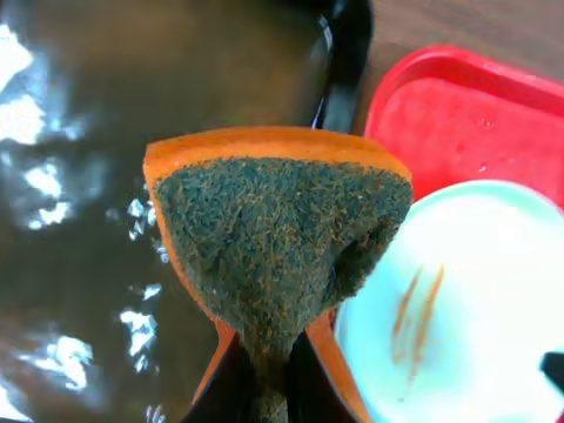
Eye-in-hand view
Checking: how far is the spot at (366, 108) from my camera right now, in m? The camera is 0.225 m from the spot at (366, 108).
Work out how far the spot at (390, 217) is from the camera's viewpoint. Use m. Estimated at 0.078 m.
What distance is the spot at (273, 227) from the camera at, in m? About 0.074 m from the camera.
